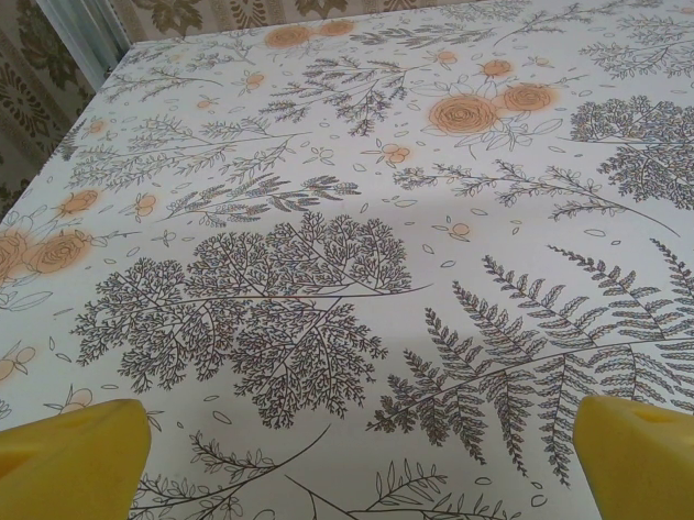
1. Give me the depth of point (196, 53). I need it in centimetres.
36.1 centimetres
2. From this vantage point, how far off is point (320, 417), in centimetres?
15.8 centimetres
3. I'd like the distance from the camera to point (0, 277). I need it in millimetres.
227 millimetres
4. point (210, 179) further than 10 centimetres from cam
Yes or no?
Yes
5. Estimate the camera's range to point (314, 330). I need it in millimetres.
181 millimetres
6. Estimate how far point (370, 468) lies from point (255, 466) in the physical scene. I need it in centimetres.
4.0 centimetres
